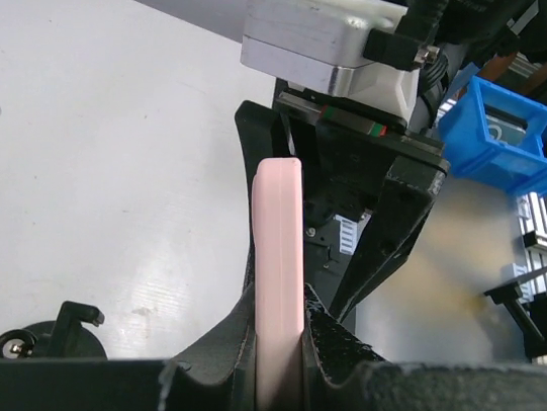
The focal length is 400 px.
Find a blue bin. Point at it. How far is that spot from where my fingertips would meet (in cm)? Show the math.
Where the fingertips would meet: at (281, 291), depth ≈ 14.9 cm
Blue bin: at (511, 117), depth ≈ 80.1 cm
Forward = object depth - fingertip depth = 80.1 - 14.9 = 65.2 cm
Right of the fingertips ≈ 46.1 cm
Down from the fingertips ≈ -27.6 cm
Distance = sqrt(forward^2 + right^2 + down^2) = sqrt(65.2^2 + 46.1^2 + (-27.6)^2) = 84.5 cm
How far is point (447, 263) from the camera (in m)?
0.684
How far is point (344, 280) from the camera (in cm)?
21.8
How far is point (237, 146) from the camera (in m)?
0.606
